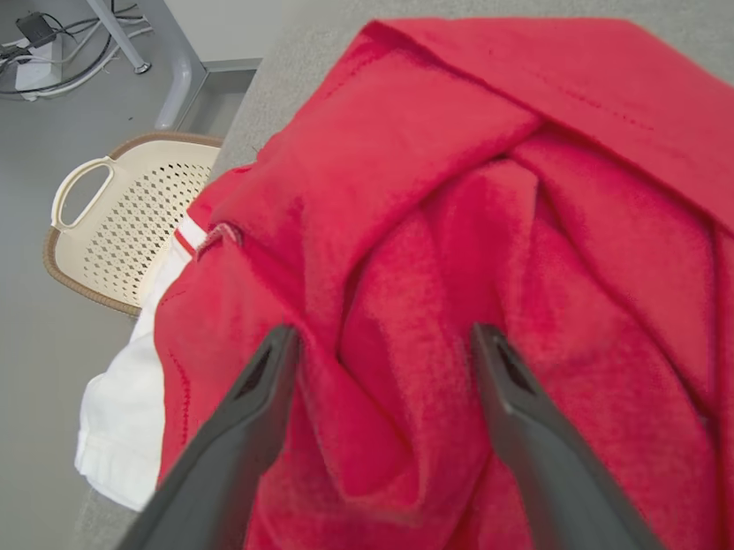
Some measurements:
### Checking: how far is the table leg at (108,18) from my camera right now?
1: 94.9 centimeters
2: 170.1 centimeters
1

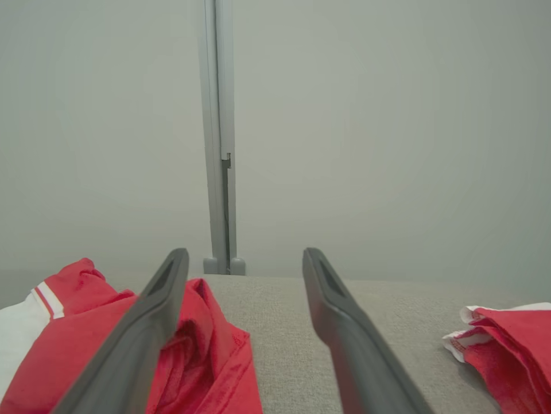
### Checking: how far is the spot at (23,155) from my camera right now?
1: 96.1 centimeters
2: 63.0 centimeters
2

